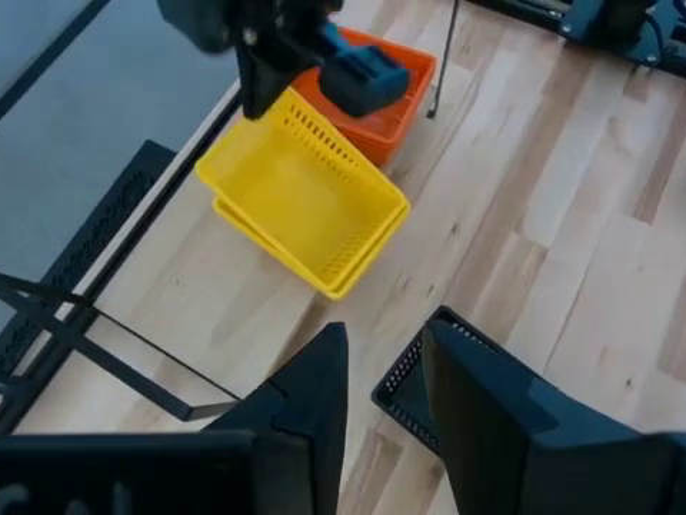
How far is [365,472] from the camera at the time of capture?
0.446 meters

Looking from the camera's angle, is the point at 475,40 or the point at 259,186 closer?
the point at 259,186

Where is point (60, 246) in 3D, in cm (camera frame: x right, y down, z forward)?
(-94.0, -3.6, 152.7)

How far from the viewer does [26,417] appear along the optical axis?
18.87 inches

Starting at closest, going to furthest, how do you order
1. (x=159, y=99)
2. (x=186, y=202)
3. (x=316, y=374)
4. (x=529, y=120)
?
(x=316, y=374)
(x=186, y=202)
(x=529, y=120)
(x=159, y=99)

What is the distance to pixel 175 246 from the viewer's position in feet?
1.619

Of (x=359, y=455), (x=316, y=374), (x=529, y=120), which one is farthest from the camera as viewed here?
(x=529, y=120)

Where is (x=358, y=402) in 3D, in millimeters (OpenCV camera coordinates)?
(15, 148, 470)

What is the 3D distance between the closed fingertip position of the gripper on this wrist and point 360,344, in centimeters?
38.7

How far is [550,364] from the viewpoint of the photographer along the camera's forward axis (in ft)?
1.549

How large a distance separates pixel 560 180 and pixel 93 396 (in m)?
0.575

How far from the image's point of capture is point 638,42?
0.576 metres

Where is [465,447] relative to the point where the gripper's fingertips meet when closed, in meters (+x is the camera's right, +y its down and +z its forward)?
(0.011, 0.013, -0.030)

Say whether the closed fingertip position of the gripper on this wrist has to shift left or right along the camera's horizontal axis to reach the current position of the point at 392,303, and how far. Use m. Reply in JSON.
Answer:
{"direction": "right", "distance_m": 0.043}

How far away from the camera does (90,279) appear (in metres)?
0.510

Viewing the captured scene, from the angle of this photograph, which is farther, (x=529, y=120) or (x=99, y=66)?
(x=99, y=66)

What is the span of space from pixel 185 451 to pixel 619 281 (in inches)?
21.96

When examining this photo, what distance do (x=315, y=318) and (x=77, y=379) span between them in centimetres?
26.2

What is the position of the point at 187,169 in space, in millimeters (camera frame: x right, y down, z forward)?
(-184, -104, 548)

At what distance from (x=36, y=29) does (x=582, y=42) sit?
2.116 metres

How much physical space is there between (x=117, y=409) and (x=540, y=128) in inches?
22.96

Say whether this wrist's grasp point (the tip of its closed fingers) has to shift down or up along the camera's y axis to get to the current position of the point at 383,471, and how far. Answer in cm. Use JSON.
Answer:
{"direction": "down", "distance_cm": 18.7}

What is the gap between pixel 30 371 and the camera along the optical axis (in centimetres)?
47.7

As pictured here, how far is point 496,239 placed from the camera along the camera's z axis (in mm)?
523

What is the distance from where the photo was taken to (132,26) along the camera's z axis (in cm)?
184.2

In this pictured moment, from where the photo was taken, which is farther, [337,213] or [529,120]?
[529,120]

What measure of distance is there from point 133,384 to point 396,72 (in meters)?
0.264
